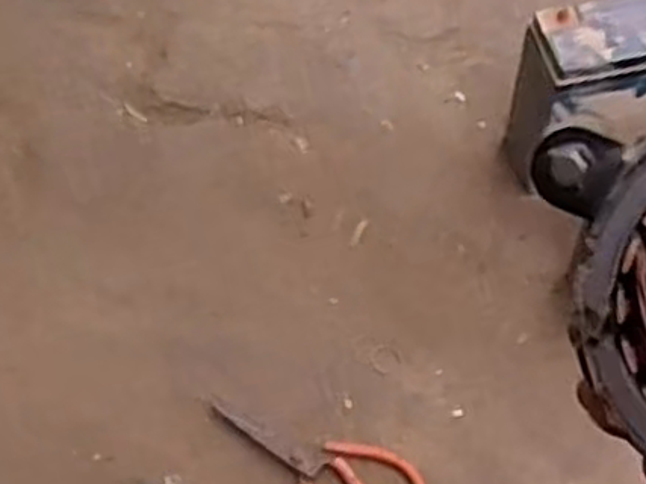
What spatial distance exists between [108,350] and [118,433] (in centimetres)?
8.2

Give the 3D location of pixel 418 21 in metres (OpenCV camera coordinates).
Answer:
(0.099, -0.227, 1.078)

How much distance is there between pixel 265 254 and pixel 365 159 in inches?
5.67

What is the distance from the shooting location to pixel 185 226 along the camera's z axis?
0.958 m

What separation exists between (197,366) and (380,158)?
280 mm

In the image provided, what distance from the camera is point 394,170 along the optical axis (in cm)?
99.7

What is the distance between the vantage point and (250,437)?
84.7 centimetres

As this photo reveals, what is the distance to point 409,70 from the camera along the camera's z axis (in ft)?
3.441

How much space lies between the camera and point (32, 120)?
102.7 centimetres

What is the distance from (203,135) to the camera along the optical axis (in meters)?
1.012

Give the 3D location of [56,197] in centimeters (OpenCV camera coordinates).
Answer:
(-25.6, -4.2, 97.9)

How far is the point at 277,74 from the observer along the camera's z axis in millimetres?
1043

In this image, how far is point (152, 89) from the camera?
1.042 metres

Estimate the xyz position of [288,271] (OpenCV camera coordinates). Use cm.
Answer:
(-3.2, 2.8, 93.3)

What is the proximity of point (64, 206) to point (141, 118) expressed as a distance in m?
0.121

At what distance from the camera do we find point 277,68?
1.047m
